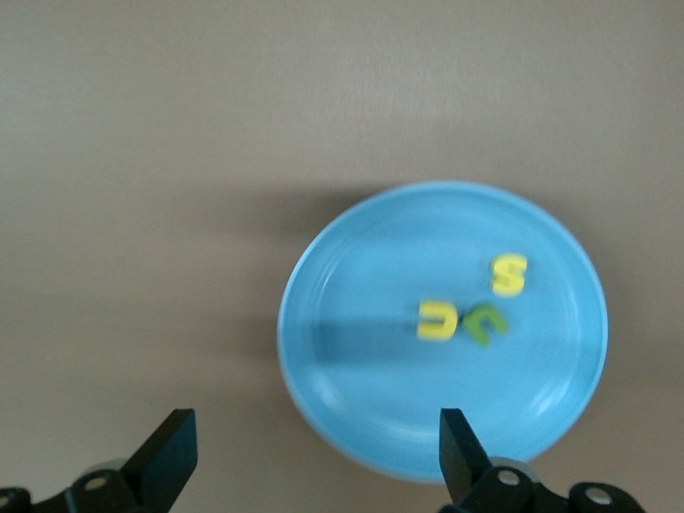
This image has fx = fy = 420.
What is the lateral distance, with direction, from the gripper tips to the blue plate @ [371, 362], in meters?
Close to 0.028 m right.
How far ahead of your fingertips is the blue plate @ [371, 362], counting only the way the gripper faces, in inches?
4.4 in.
